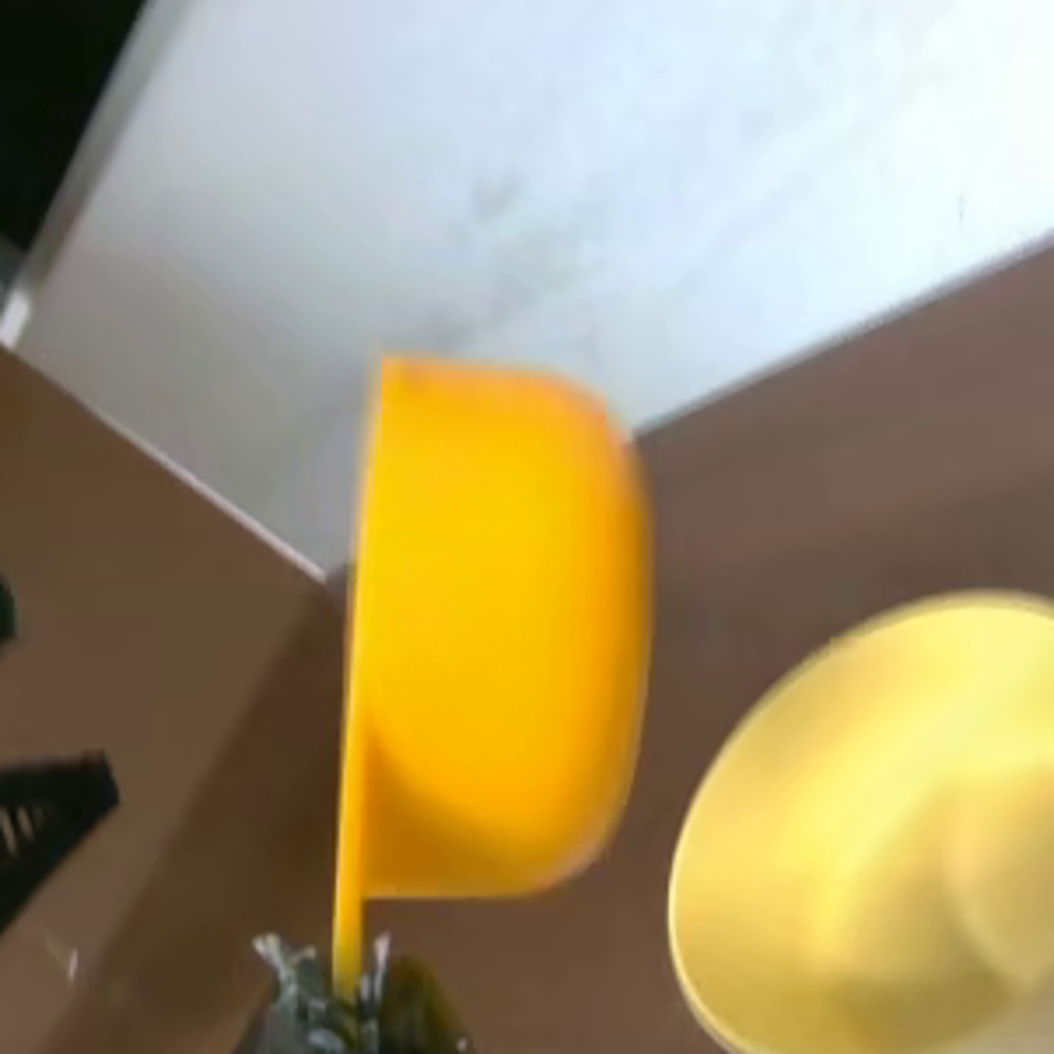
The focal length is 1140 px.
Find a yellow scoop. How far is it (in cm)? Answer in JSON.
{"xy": [502, 600], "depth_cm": 10.1}
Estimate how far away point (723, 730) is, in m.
0.47
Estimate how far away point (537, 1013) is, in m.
0.45
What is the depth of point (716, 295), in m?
0.60
